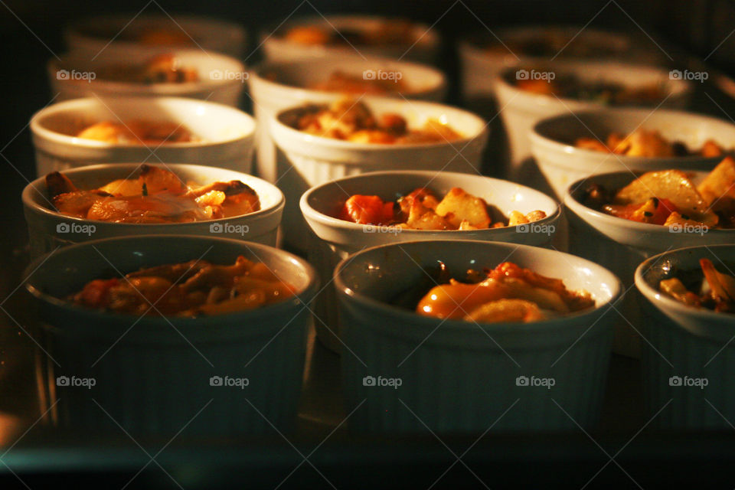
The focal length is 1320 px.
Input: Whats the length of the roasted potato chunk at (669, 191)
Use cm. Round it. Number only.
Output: 3
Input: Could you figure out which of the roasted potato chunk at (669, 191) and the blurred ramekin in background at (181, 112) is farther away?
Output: blurred ramekin in background
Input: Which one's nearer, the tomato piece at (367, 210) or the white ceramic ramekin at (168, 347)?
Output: white ceramic ramekin
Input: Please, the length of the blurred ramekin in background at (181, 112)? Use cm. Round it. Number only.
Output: 9
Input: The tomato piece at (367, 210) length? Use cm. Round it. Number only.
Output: 2
